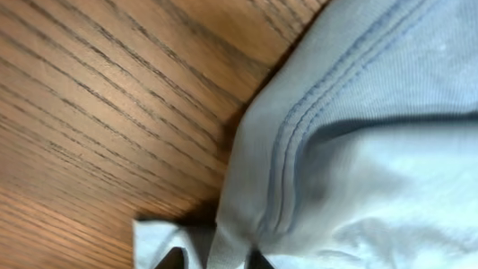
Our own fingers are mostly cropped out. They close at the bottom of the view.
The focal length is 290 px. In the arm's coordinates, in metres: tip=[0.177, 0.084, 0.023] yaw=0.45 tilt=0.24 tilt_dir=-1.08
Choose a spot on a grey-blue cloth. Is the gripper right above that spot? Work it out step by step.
Grey-blue cloth: at (363, 194)
Spot straight below the gripper: (215, 182)
Error right in the picture: about 0.060 m
Error up in the picture: about 0.001 m
Picture right, in the arm's axes = (cos(yaw), sin(yaw)) = (cos(0.45), sin(0.45)) = (0.900, 0.435)
Picture up, in the arm's axes = (-sin(yaw), cos(yaw)) = (-0.435, 0.900)
Move = error right * picture right + error up * picture up = 0.060 * (0.900, 0.435) + 0.001 * (-0.435, 0.900) = (0.054, 0.027) m
Target = tip + move = (0.177, 0.084) + (0.054, 0.027) = (0.231, 0.111) m
Distance to move = sqrt(0.054^2 + 0.027^2) = 0.060 m
Lined up (within 0.02 m)? 0.060 >= 0.02, so no
